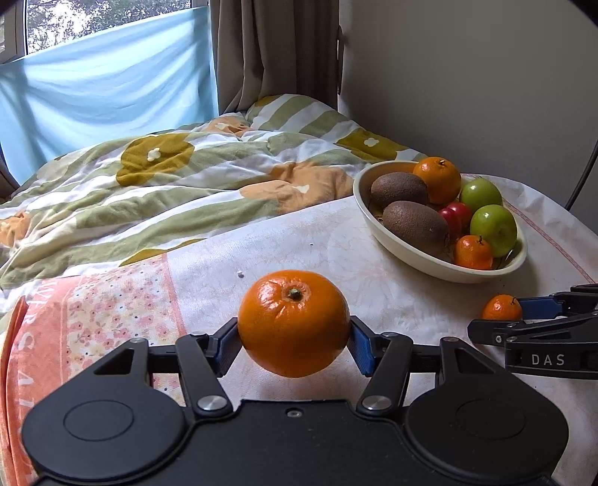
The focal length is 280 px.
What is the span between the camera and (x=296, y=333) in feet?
0.369

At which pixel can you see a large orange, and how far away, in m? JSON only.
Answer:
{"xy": [294, 323], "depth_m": 0.113}

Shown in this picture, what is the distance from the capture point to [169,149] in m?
0.706

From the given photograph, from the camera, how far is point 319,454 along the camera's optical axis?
4.6 centimetres

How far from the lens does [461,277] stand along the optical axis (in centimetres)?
19.1

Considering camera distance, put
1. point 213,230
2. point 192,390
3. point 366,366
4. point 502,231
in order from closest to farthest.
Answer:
point 192,390, point 366,366, point 502,231, point 213,230

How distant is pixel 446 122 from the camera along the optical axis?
81.1 centimetres

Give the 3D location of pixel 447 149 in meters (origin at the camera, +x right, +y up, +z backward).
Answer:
(0.563, 0.403, -0.856)

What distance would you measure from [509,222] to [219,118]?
1075 millimetres

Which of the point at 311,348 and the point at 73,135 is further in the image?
the point at 73,135

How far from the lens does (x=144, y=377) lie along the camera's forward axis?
6.8 cm

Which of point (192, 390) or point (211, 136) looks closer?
point (192, 390)

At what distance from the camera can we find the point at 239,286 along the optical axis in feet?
0.694

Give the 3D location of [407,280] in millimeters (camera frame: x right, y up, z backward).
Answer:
(93, -18, -218)

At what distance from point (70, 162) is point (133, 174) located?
377 millimetres

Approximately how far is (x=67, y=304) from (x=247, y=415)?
230mm

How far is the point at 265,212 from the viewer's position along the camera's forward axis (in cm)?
56.2

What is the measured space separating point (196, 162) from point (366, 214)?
58.8 cm
